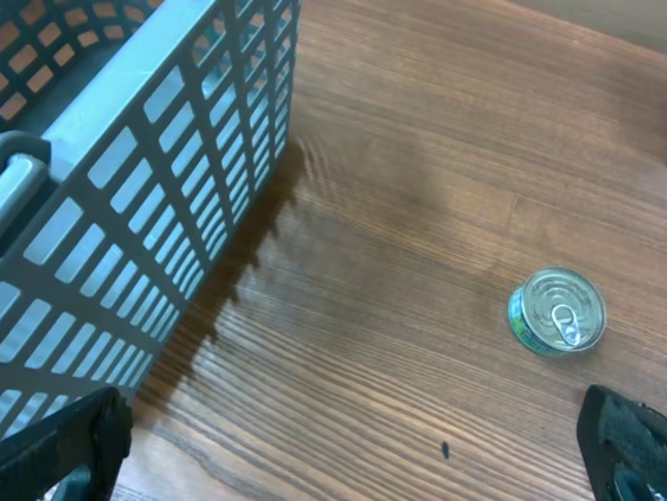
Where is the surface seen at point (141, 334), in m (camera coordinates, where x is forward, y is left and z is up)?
(0.295, 0.123, -0.054)

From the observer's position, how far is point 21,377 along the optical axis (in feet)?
0.63

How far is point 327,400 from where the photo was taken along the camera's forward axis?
374 millimetres

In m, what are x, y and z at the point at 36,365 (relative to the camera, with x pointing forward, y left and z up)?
(0.200, 0.129, -0.050)

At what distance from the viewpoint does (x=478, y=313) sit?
406mm

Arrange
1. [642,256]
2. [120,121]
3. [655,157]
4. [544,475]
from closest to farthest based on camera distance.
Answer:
[120,121]
[544,475]
[642,256]
[655,157]

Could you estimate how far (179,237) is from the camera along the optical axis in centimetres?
28.0

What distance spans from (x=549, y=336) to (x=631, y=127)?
29.4 centimetres

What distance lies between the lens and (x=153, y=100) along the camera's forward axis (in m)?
0.19

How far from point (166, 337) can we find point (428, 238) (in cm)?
24.9

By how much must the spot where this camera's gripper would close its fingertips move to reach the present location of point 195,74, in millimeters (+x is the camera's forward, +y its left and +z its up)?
(115, 67, 115)

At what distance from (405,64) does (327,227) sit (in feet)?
0.75

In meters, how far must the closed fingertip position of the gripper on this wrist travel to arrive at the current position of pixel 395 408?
0.30

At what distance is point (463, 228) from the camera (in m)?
0.44

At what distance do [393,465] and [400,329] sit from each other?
0.364ft

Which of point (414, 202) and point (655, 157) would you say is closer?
point (414, 202)

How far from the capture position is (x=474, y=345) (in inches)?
15.53

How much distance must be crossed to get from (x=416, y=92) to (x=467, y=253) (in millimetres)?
200

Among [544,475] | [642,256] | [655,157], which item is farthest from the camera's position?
[655,157]

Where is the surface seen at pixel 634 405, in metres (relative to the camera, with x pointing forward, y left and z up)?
(0.077, -0.054, -0.028)

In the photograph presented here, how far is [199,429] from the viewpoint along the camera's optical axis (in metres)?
0.36

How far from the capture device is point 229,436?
14.27 inches

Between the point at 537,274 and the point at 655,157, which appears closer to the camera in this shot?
the point at 537,274

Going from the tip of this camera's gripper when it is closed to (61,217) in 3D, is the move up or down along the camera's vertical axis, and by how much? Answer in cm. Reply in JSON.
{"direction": "up", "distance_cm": 4.6}

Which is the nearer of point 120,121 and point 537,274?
point 120,121

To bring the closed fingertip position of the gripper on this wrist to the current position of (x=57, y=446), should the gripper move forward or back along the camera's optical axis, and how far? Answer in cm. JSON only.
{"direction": "back", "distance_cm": 1.9}
